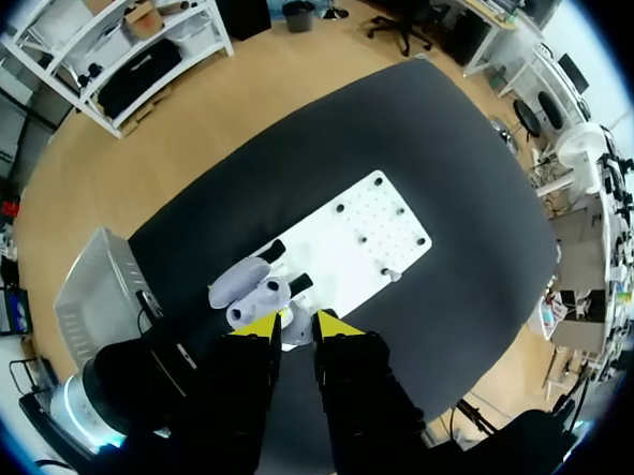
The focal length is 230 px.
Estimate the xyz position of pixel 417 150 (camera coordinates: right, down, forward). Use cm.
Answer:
(19.3, -16.3, 37.9)

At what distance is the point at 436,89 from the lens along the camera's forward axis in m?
0.41

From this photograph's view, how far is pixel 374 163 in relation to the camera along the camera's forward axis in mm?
373

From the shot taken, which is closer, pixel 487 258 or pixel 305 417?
pixel 305 417

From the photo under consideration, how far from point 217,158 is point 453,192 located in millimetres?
1193

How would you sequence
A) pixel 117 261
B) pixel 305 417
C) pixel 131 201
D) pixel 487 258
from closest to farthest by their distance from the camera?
pixel 117 261 → pixel 305 417 → pixel 487 258 → pixel 131 201

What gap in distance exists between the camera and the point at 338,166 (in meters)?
0.37

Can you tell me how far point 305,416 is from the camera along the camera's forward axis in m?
0.31

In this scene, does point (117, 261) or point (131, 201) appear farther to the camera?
point (131, 201)

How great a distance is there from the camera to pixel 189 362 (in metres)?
0.14

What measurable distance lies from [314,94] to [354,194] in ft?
3.89

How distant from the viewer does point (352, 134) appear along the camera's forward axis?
1.248ft

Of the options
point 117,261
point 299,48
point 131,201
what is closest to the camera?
point 117,261

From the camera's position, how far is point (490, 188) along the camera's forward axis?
374 mm

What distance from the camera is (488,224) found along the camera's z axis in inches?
14.30

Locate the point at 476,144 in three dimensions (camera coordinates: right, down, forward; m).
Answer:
(0.364, -0.206, 0.387)

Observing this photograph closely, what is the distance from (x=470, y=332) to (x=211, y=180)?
56.6 cm

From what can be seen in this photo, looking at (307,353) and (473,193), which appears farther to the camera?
(473,193)

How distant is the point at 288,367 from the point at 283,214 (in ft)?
0.82

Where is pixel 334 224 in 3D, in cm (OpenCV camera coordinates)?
(2.7, -2.0, 35.2)

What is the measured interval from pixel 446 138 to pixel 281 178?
34.8cm

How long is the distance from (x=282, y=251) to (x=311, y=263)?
5.2 cm

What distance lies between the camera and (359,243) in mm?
348
